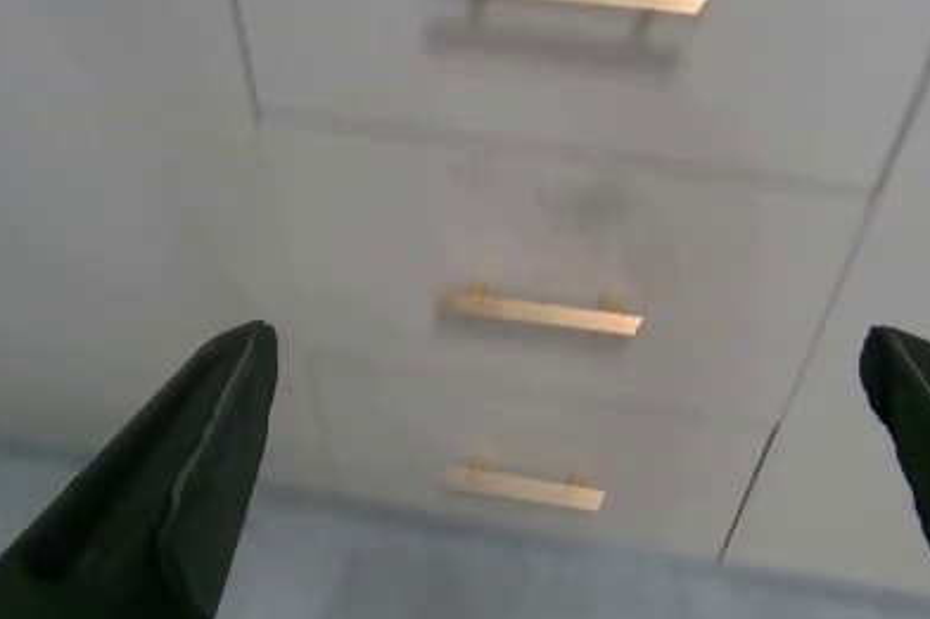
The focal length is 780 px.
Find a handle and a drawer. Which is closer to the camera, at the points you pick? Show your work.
Handle: at (470, 477), depth ~ 75.2 cm
Drawer: at (762, 86), depth ~ 43.4 cm
Compare the depths: 43.4 < 75.2
Answer: drawer
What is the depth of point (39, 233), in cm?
60.9
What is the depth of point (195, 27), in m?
0.458
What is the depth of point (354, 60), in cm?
46.5
